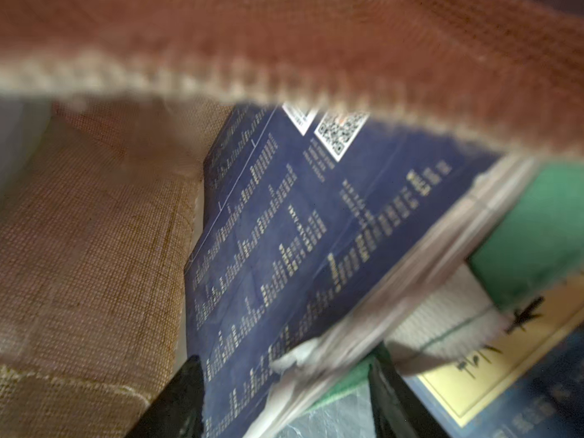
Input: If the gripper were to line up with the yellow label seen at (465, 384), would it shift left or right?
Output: Right, I think.
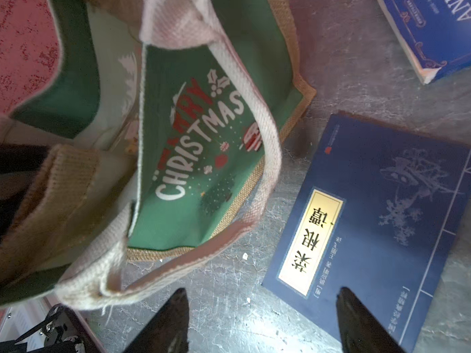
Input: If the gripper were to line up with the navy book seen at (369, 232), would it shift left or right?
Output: Right, I think.
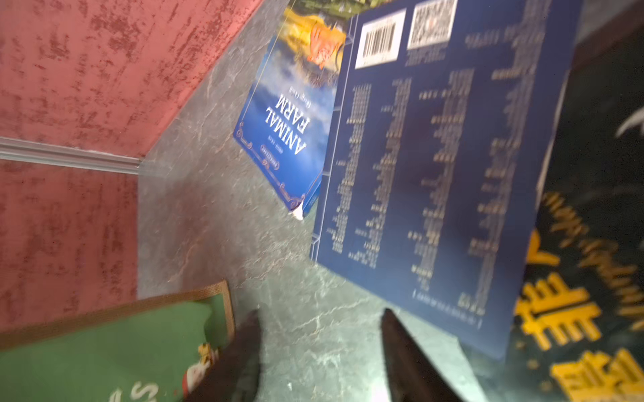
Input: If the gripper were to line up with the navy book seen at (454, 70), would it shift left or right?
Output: Right, I think.
